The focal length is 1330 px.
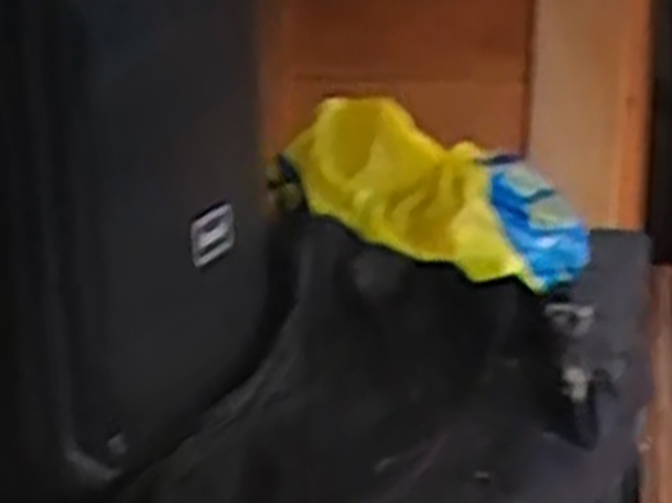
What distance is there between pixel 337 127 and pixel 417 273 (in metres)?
0.211

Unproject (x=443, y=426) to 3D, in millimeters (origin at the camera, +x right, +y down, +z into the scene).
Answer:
(68, 110, 835)

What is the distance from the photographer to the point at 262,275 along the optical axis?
2.965 ft

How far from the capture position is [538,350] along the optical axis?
2.872 feet

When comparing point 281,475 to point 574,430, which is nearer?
point 281,475

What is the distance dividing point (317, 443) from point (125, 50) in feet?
0.880

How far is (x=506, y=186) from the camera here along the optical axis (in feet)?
3.521

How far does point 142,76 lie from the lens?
71.6 centimetres

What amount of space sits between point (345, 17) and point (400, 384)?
29.13 inches

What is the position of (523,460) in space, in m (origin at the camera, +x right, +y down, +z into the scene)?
(0.115, 0.128, 0.816)

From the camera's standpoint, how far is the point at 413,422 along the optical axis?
833 millimetres

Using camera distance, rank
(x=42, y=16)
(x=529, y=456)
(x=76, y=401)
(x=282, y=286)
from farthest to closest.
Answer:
(x=282, y=286) → (x=529, y=456) → (x=76, y=401) → (x=42, y=16)

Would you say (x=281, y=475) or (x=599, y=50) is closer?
(x=281, y=475)

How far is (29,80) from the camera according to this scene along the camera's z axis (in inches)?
24.63

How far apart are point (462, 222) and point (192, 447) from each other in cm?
37.3

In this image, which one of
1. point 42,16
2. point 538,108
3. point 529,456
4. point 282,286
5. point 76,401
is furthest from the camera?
point 538,108

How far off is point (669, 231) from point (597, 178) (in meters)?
0.384

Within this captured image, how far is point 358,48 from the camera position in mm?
1554

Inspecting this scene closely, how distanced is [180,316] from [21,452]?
12.6cm

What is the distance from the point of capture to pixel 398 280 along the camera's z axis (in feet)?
3.079

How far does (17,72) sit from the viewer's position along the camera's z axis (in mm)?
638

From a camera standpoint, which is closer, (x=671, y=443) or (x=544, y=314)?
(x=544, y=314)

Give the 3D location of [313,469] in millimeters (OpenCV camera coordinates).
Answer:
(-13, 128, 775)
